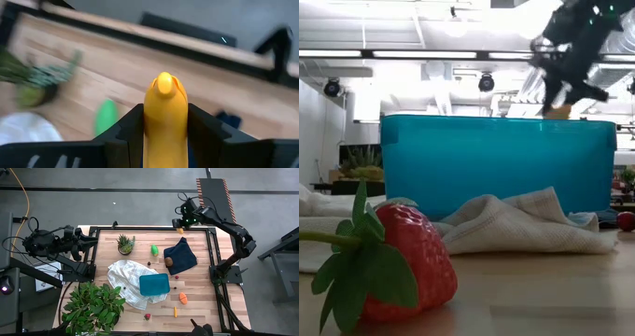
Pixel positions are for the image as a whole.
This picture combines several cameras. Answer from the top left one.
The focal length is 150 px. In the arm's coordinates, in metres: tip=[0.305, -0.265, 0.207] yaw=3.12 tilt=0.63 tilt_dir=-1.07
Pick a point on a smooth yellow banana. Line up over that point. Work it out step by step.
Smooth yellow banana: pixel (164, 117)
Going straight down, the gripper lands at: (167, 110)
Error right in the image ≈ 0.004 m
Error up in the image ≈ -0.004 m
Image right, in the arm's axes = (cos(yaw), sin(yaw)) = (cos(3.12), sin(3.12)) = (-1.000, 0.022)
Image up, in the arm's axes = (-sin(yaw), cos(yaw)) = (-0.022, -1.000)
Move = error right · image right + error up · image up = 0.004 · (-1.000, 0.022) + (-0.004) · (-0.022, -1.000) = (-0.004, 0.004) m
Goal = tip + move = (0.305, -0.265) + (-0.004, 0.004) = (0.301, -0.261) m
Length of the move = √((-0.004)² + 0.004²) = 0.006 m
Lined up before moving (within 0.02 m)? 0.006 < 0.02, so yes
